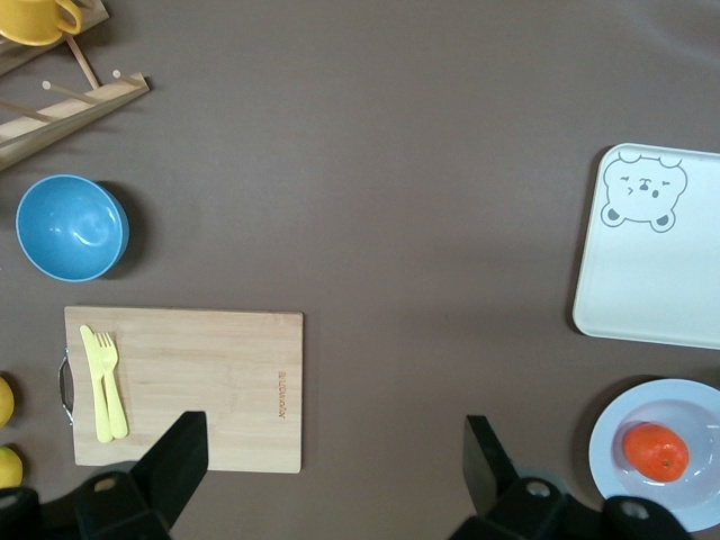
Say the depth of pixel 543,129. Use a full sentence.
Looking through the camera, pixel 543,129 is about 22.9 in away.
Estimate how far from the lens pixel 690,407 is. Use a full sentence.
In this image, the depth of pixel 690,407 is roughly 24.7 in.
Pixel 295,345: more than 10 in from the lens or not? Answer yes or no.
yes
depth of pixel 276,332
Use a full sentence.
The camera is separated from pixel 276,332 by 23.8 in.
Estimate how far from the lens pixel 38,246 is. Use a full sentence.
Pixel 38,246 lies at roughly 21.9 in from the camera.
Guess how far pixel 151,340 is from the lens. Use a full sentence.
Pixel 151,340 is at a depth of 23.8 in.
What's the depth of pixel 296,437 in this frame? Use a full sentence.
Judging by eye, pixel 296,437 is 24.7 in from the camera.
